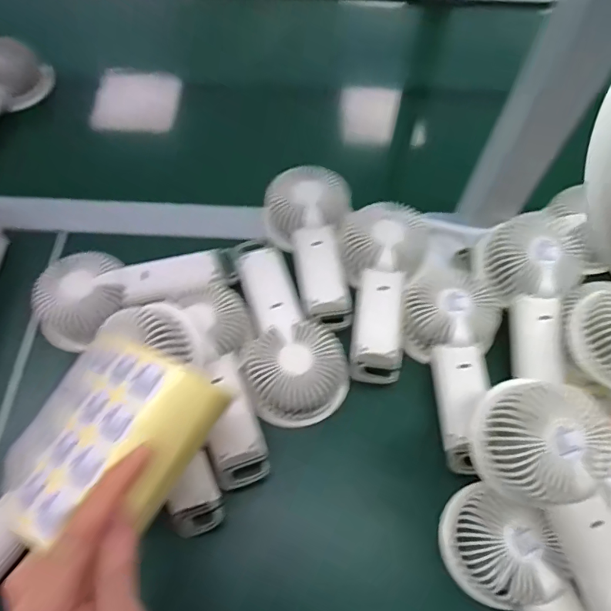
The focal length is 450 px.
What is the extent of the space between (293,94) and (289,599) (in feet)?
5.06

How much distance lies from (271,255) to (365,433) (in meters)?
0.22

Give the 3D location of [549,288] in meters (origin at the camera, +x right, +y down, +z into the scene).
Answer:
(0.209, -0.012, 0.398)

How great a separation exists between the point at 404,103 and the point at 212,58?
0.65 meters

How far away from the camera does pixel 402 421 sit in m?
0.49

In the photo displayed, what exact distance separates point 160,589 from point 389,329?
1.009 feet

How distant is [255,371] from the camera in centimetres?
37.1

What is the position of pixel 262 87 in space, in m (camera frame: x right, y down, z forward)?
(-0.136, -0.661, 1.482)

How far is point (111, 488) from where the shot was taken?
21.4cm

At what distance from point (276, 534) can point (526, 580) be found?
0.24 m

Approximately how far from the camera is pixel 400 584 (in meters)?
0.44

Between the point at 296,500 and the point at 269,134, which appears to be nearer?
the point at 296,500

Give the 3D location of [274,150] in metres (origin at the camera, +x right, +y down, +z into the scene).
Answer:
(-0.119, -0.569, 1.779)

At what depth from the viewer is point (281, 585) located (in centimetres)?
42.9

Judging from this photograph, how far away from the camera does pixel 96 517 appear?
0.21 meters

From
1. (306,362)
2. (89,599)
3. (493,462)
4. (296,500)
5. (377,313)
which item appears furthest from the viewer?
(296,500)

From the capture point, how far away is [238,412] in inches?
14.15

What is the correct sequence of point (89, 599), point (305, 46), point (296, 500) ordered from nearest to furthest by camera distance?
point (89, 599) < point (296, 500) < point (305, 46)

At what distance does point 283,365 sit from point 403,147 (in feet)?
2.26

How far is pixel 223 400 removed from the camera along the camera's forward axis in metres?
0.26

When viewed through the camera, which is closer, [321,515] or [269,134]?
[321,515]

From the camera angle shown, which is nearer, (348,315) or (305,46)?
(348,315)

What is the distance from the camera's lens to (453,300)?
1.311 ft
